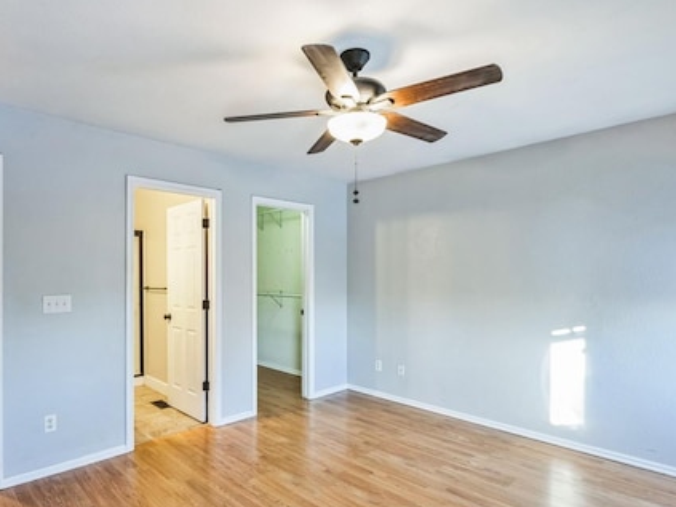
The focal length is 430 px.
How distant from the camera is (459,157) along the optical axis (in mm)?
4269

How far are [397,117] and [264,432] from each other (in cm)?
285

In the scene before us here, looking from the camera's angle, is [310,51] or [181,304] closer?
[310,51]

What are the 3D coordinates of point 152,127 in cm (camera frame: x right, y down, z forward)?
(-139, -93, 317)

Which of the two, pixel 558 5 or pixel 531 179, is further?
pixel 531 179

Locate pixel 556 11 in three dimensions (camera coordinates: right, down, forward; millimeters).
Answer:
(916, -1016, 1974)

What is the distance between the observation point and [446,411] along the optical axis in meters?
4.34

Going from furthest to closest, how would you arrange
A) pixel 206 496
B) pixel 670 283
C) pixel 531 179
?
pixel 531 179
pixel 670 283
pixel 206 496

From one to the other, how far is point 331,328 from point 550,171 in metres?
2.72

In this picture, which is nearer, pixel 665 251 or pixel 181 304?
pixel 665 251

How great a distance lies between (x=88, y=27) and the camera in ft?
6.26

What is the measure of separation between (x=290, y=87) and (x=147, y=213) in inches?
131

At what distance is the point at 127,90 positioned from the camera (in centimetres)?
255

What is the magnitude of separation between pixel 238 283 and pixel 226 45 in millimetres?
2399

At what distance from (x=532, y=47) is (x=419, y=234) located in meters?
2.52

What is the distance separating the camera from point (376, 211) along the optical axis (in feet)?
16.5

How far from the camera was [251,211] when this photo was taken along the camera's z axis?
4.20m

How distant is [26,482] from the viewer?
2669 mm

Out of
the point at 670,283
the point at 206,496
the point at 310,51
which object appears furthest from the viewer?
the point at 670,283

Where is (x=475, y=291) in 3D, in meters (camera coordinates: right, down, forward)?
(1.28, 0.38, 4.21)

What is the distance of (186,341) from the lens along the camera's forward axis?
4.18m

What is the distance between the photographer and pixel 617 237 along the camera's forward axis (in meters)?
3.44

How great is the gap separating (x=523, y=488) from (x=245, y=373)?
8.15ft
